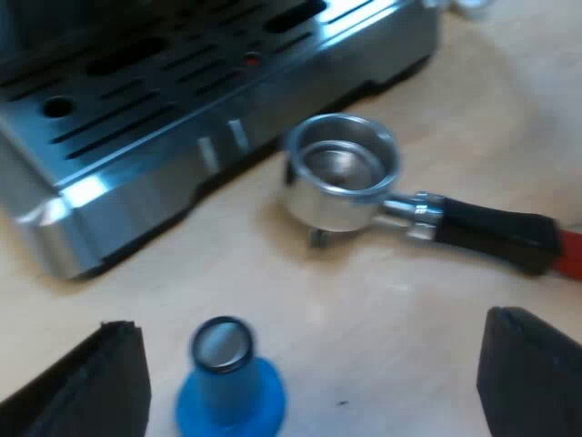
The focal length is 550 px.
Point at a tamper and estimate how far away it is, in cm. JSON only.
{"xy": [227, 378], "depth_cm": 20.3}
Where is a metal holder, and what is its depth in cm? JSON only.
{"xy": [344, 173], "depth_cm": 30.2}
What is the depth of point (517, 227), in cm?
30.2
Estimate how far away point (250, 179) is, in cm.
35.8
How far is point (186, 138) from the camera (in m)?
0.30
